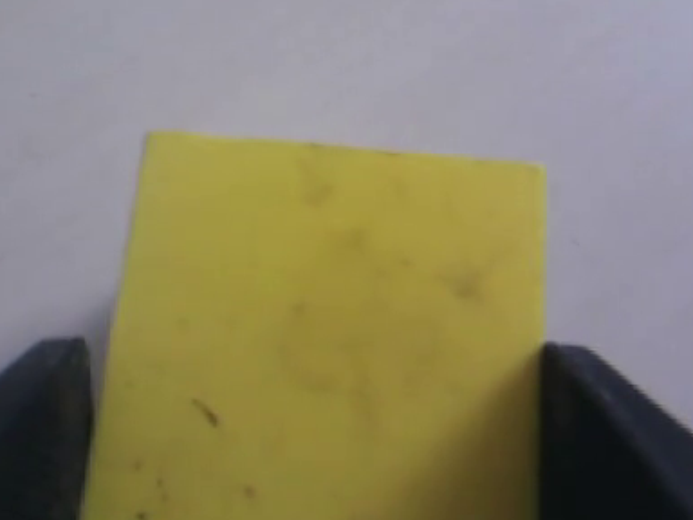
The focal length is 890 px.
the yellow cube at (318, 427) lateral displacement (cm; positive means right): -0.1
